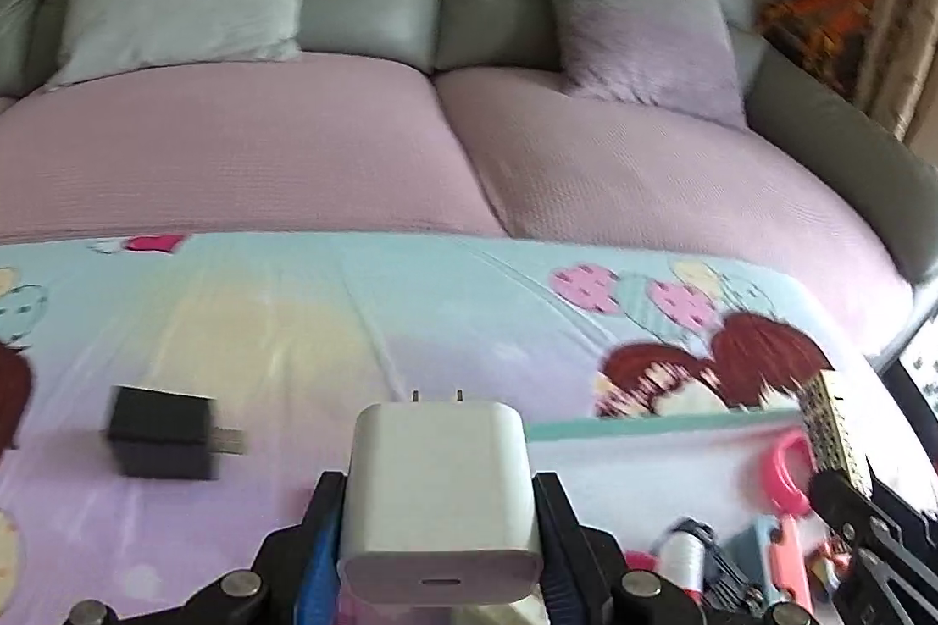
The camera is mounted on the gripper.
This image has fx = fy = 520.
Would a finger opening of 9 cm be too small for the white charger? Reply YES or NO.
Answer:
NO
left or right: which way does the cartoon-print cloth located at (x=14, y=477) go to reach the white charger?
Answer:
right
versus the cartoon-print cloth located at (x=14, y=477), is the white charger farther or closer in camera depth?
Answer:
closer
